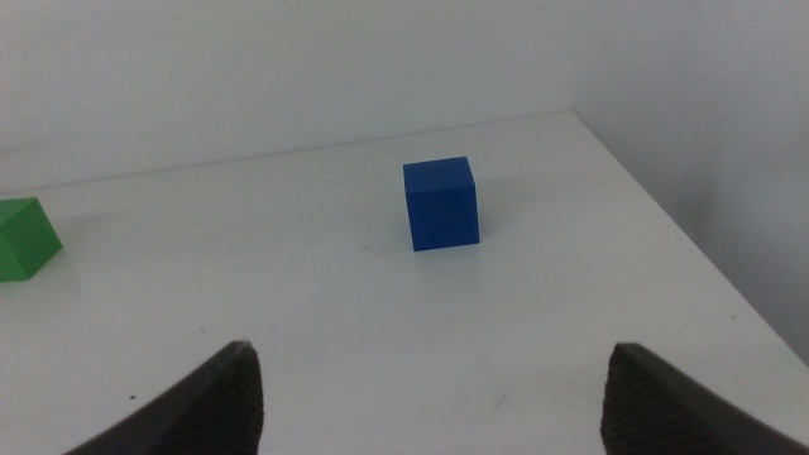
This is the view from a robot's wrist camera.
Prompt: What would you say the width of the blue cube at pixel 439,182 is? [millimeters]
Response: 50mm

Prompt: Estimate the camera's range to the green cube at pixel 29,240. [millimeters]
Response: 472mm

